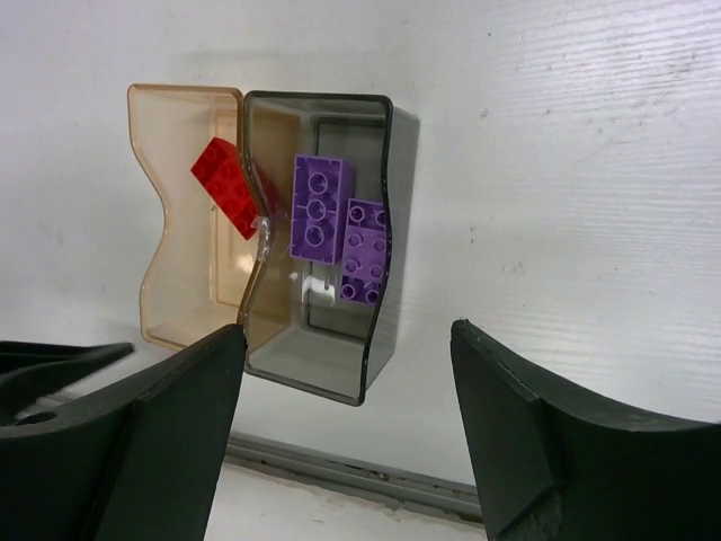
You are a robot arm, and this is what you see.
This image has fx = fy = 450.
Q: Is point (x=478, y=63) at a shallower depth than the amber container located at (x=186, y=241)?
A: Yes.
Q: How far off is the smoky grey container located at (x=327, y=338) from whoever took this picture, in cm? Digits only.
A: 31
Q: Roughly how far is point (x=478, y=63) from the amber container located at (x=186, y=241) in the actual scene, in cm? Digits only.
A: 22
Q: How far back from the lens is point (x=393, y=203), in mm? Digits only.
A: 238
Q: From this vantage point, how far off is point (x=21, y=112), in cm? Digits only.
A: 38
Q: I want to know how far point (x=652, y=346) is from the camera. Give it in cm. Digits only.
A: 24
